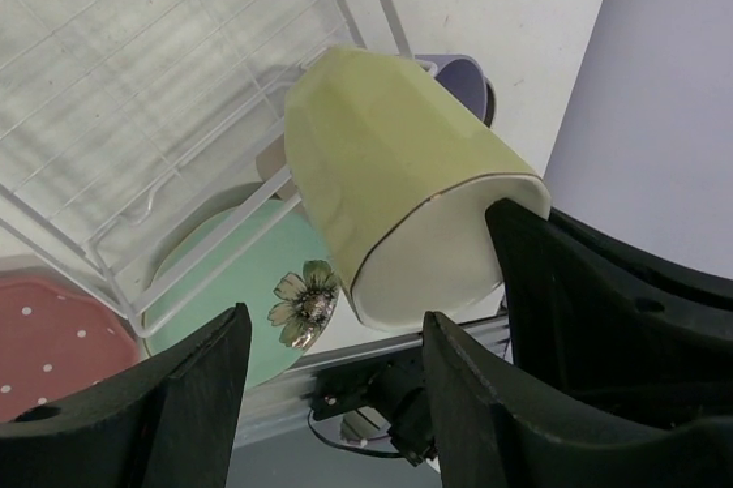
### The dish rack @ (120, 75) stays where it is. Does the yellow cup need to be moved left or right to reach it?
left

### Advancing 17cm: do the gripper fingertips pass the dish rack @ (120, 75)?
no

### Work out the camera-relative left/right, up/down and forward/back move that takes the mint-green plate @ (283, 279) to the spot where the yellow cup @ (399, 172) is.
right 8.5cm, up 4.9cm, back 33.4cm

